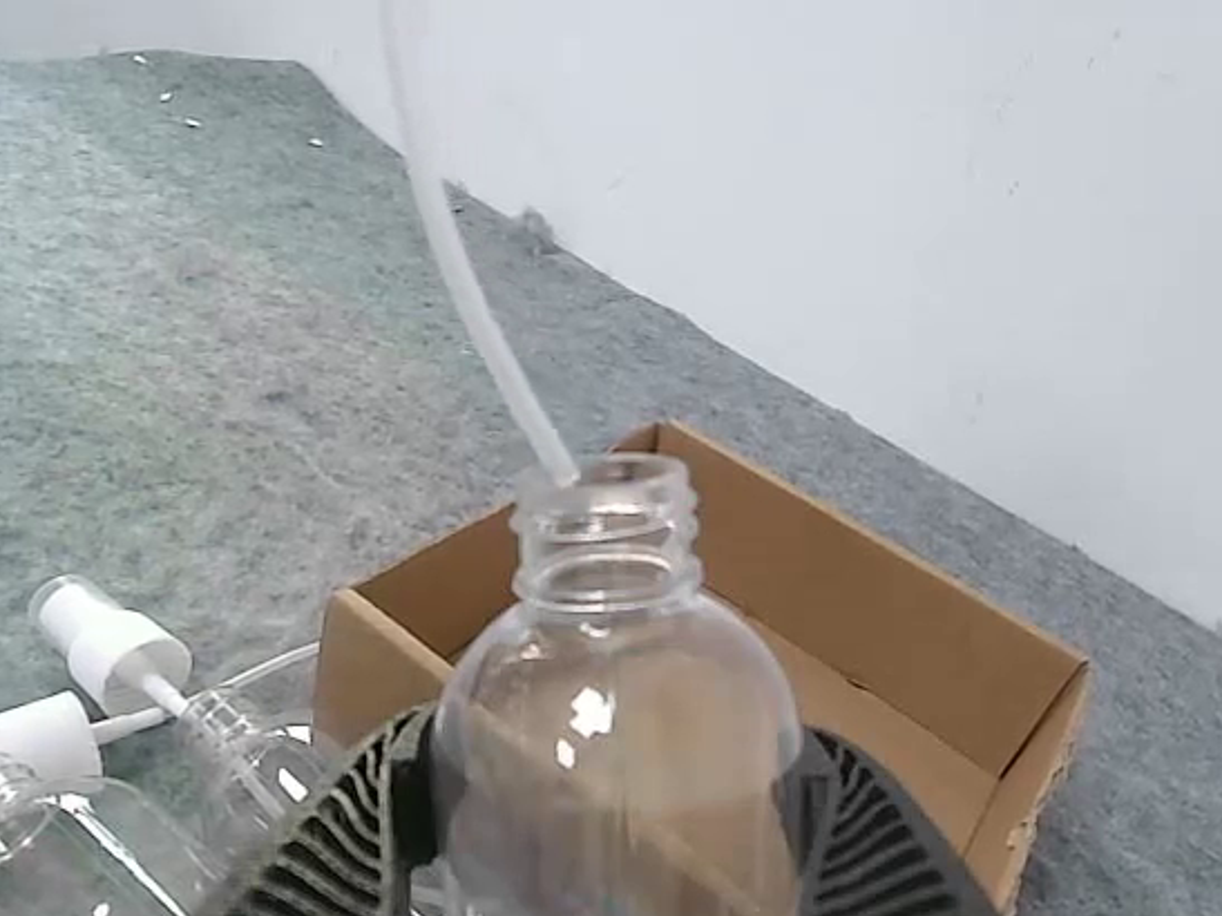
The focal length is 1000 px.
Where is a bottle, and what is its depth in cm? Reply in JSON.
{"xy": [617, 731], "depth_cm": 10.7}
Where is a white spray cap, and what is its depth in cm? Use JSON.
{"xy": [112, 646], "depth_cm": 25.1}
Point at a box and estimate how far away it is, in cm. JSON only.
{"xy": [901, 660], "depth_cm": 32.8}
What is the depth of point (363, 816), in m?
0.104
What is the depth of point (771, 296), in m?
0.518
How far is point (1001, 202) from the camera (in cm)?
44.2
